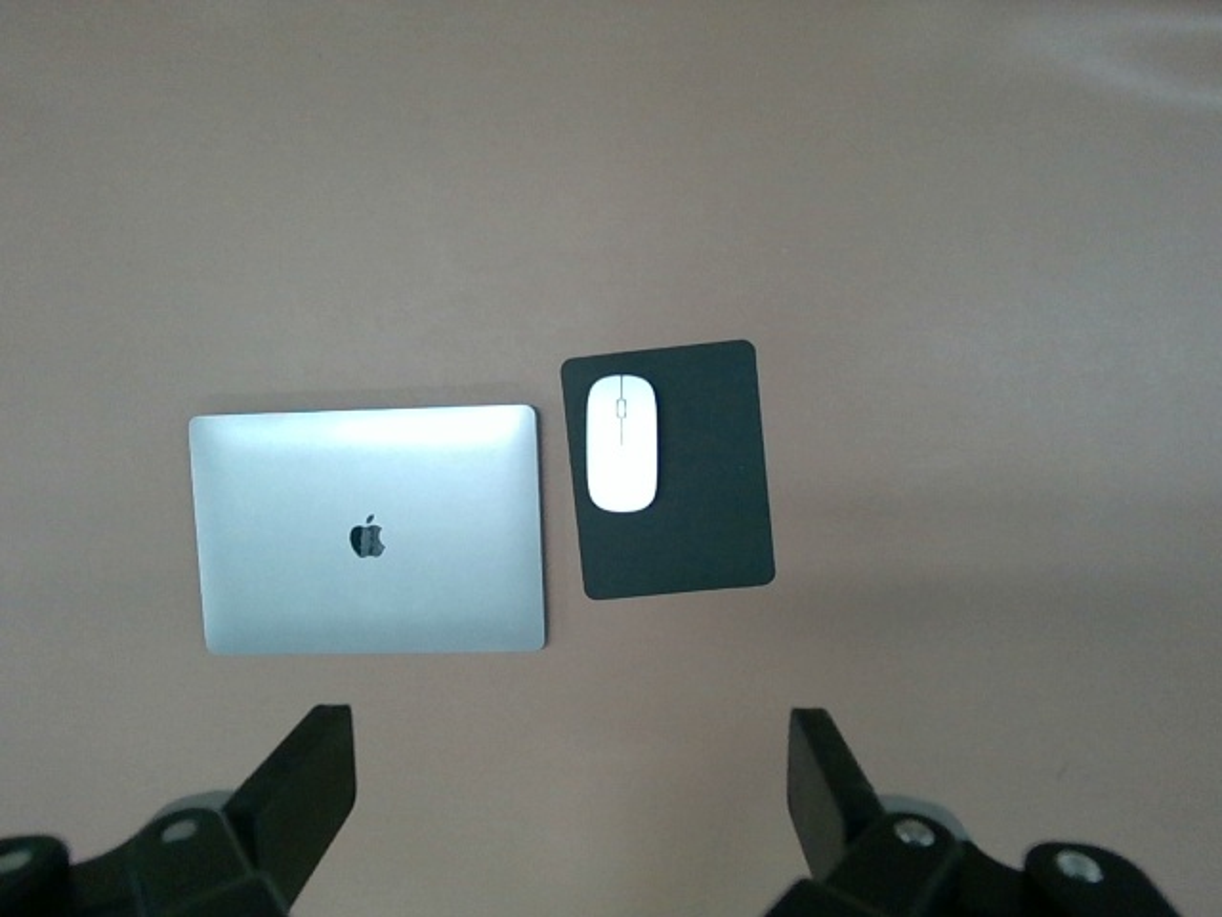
Please work out how wide the mouse is. (in inches)
Approx. 2.3in
How long is the laptop? (in inches)
Approx. 12.0in
Estimate the laptop's real width, not how big it looks in the image. (in inches)
Approx. 8.3in
